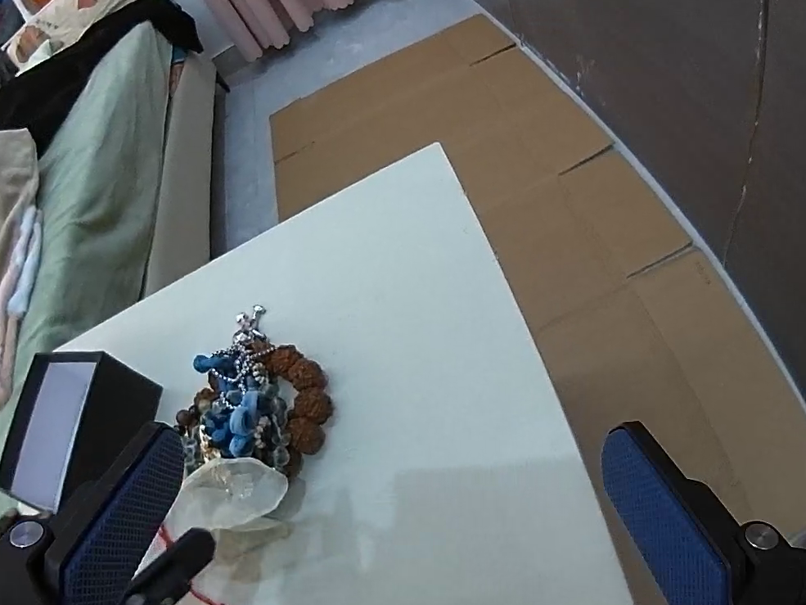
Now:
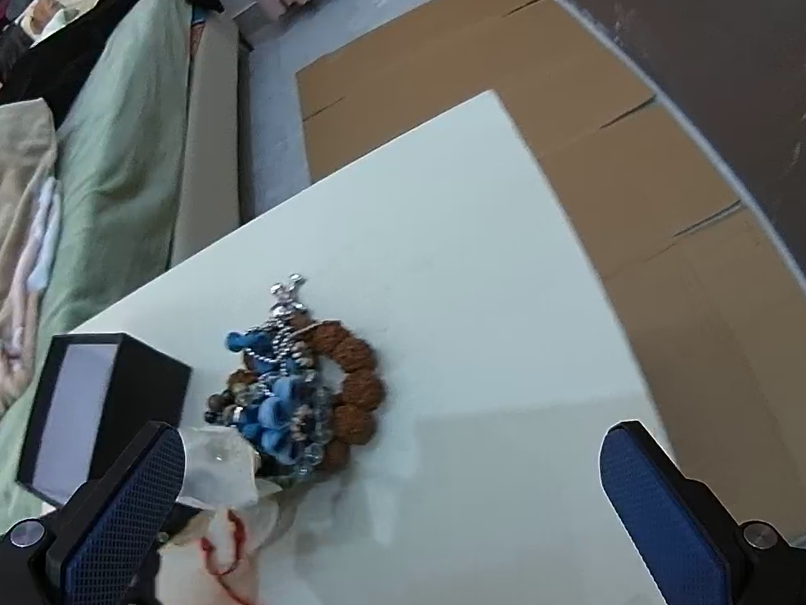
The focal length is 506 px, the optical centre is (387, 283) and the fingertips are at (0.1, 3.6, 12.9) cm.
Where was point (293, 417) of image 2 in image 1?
[256, 426]
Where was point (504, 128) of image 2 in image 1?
[450, 180]
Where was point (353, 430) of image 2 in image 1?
[303, 440]
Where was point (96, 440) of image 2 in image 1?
[73, 452]
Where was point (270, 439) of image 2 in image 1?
[236, 443]
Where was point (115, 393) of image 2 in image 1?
[92, 407]
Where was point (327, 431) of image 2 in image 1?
[285, 439]
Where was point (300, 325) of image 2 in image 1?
[259, 349]
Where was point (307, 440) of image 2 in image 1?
[267, 447]
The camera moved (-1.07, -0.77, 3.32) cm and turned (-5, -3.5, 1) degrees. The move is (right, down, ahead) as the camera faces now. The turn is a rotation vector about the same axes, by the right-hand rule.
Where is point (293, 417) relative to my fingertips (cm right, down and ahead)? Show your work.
Match in image 1: (256, 426)
Lens distortion: too large to triangulate
Depth by eye ≈ 20.7 cm
Right of the camera ≈ -4.0 cm
Down from the camera ≈ 5.7 cm
Offset = (right, down, depth) - fingertips = (-4.0, 5.7, 20.7) - (0.1, 3.6, 12.9) = (-4.1, 2.1, 7.8) cm
Would the fingertips close on that exact spot? no
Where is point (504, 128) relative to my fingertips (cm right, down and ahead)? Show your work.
Match in image 1: (450, 180)
Lens distortion: too large to triangulate
Depth by eye ≈ 27.3 cm
Right of the camera ≈ 6.7 cm
Down from the camera ≈ -8.8 cm
Offset = (right, down, depth) - fingertips = (6.7, -8.8, 27.3) - (0.1, 3.6, 12.9) = (6.6, -12.4, 14.4) cm
Would the fingertips close on that exact spot? no
